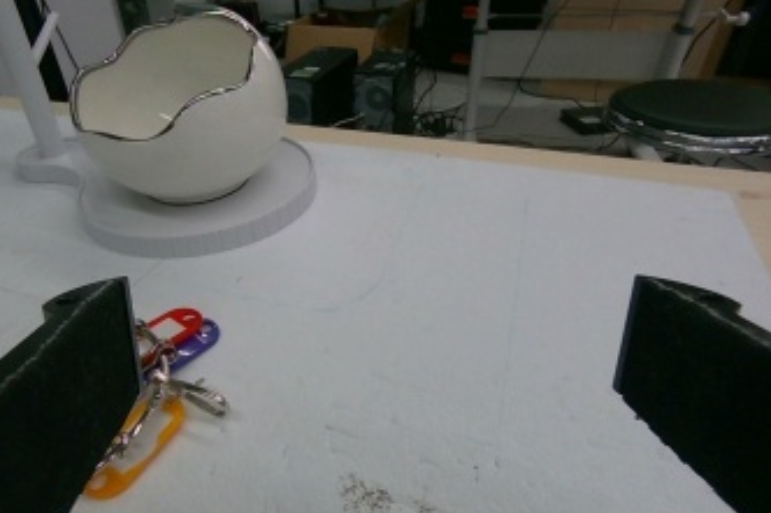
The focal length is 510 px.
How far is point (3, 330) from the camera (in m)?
0.261
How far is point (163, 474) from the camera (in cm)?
19.0
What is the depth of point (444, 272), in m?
0.279
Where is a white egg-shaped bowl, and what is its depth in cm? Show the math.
Position in the image: (173, 145)
Opposite edges: (103, 171), (267, 50)
Apparent size = √((267 − 103)² + (171 − 50)²) = 204 px
Real size ≈ 12.1 cm
Distance from the camera = focal length × real size ÷ apparent size = 510 × 12.1 ÷ 204 = 30.2 cm
